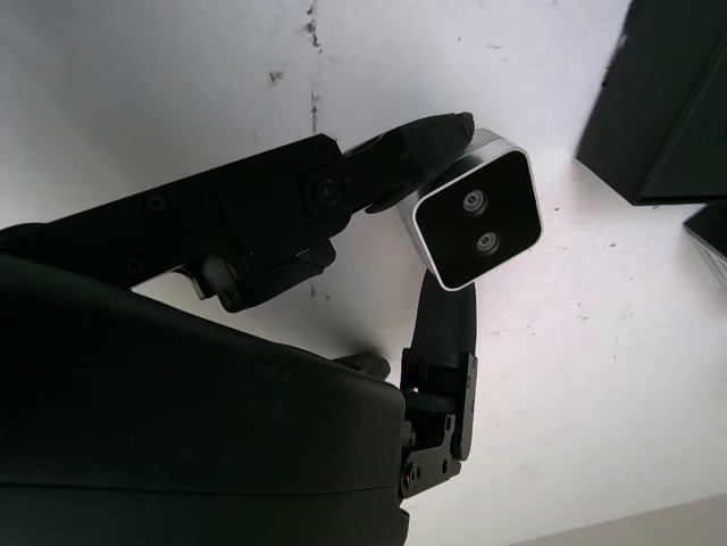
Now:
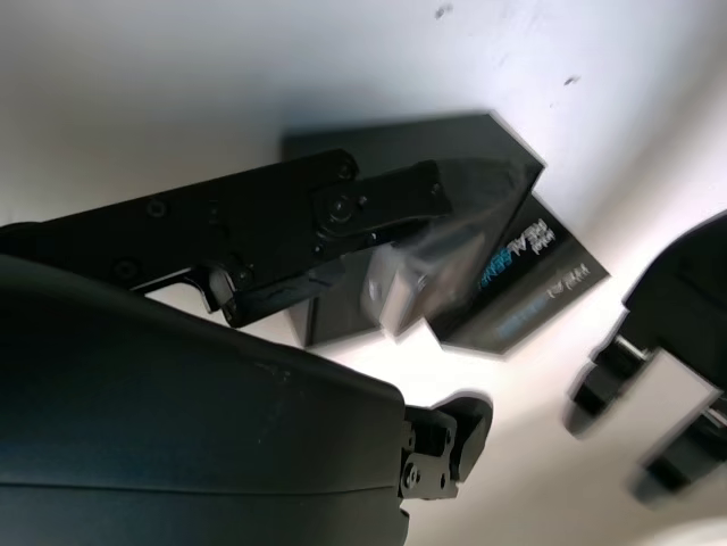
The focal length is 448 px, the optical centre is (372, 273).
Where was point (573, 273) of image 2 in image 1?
out of view
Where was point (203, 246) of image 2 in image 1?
on the gripper
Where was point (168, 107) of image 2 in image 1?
out of view
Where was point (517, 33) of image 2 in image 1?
out of view
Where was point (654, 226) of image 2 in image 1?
out of view
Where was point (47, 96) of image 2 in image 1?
out of view
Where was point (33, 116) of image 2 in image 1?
out of view
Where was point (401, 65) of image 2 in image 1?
out of view
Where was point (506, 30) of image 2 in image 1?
out of view
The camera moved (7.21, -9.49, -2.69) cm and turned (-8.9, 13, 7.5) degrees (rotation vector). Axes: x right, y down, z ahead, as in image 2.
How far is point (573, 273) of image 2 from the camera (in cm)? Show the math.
In image 1: out of view, so can't triangulate
Depth by eye ~ 26.1 cm
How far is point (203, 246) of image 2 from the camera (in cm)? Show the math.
In image 1: it moves with the camera, so can't triangulate
Depth by eye ~ 7.7 cm
